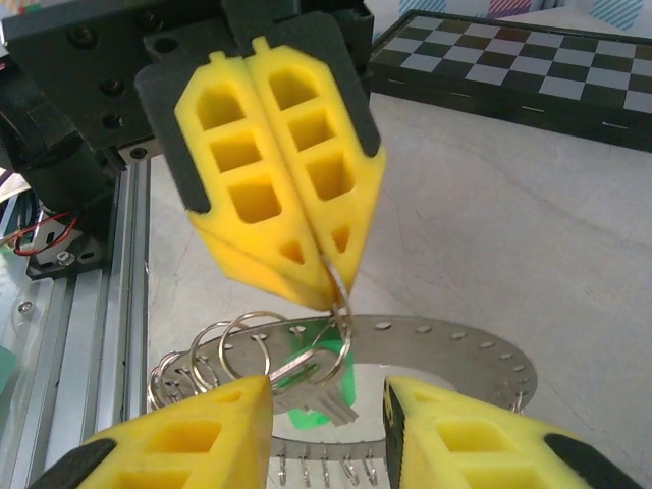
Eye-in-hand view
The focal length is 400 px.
How far to the left or right of where the gripper is pointing is the silver key in centimetres?
Answer: The sideways correction needed to align the end effector with the silver key is 0.6 cm left.
Measured only along the gripper's pointing direction, how far away from the fingertips is the silver key in centimetres?
Answer: The approach depth from the fingertips to the silver key is about 1.4 cm.
